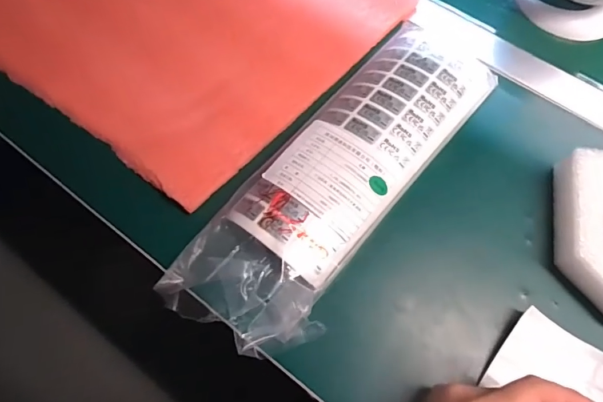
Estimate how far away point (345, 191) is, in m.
0.344
